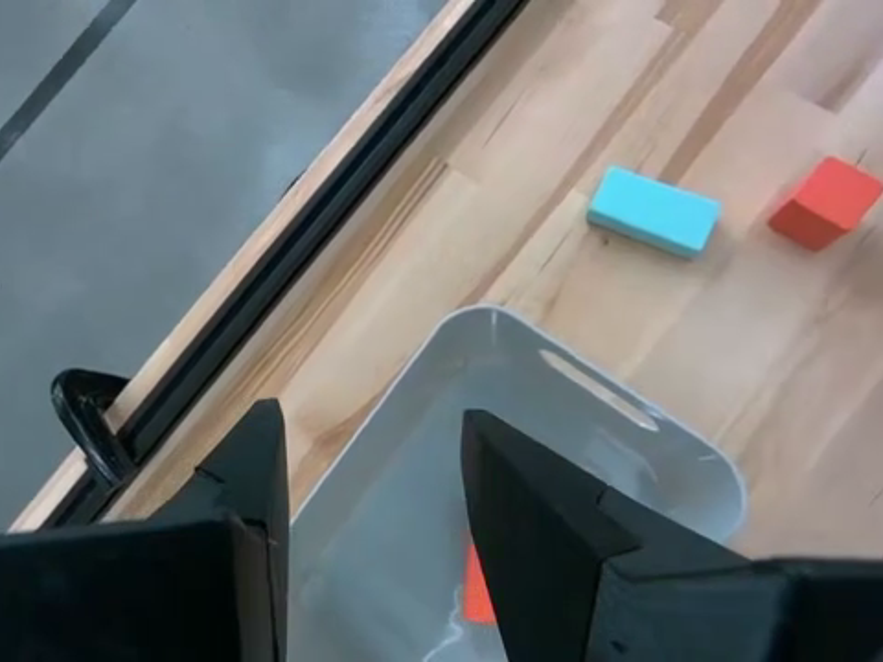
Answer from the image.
> What distance is the red block @ <832, 199> from the camera at? Give it in millimetres. Roughly is fine. Return JSON.
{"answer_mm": 284}
> how big is the teal block @ <641, 208> lengthwise
Give it in millimetres. Roughly is fine. Return JSON.
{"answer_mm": 61}
> Give me the width of the teal block @ <641, 208>, please. Give it in millimetres. Roughly is fine. Return JSON.
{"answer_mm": 31}
> Depth of the teal block @ <641, 208> from the viewer? Give it in millimetres. Roughly is fine. Return JSON.
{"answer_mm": 317}
